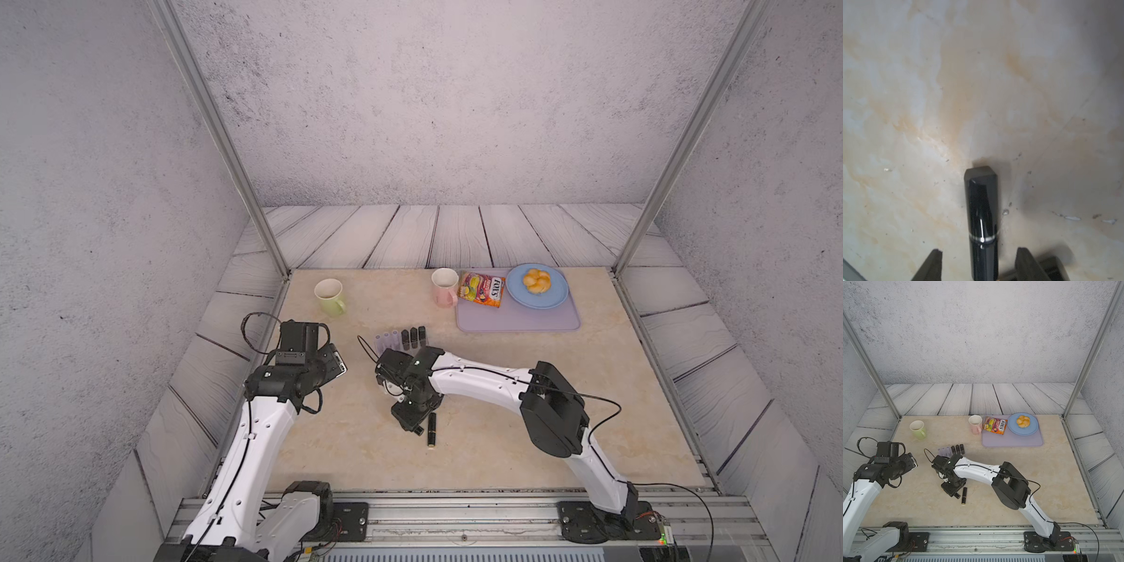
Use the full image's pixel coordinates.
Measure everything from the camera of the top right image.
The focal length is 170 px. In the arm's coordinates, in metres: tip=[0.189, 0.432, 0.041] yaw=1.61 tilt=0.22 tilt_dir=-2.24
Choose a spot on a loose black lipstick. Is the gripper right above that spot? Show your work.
Loose black lipstick: at (982, 223)
Spot straight below the gripper: (981, 242)
Offset right in the image ≈ 0.001 m
Offset up in the image ≈ 0.013 m
Image right, in the arm's axes = (cos(yaw), sin(yaw)) = (cos(1.61), sin(1.61)) = (-0.039, 0.999)
Image up, in the arm's axes = (-sin(yaw), cos(yaw)) = (-0.999, -0.039)
Move = offset right × image right + offset up × image up = 0.001 × (-0.039, 0.999) + 0.013 × (-0.999, -0.039) = (-0.013, 0.000) m
Target = tip + move = (0.189, 0.432) + (-0.013, 0.000) = (0.176, 0.432) m
Length of the move = √((-0.013)² + 0.000²) = 0.013 m
Lined up (within 0.02 m)? 0.013 < 0.02, so yes
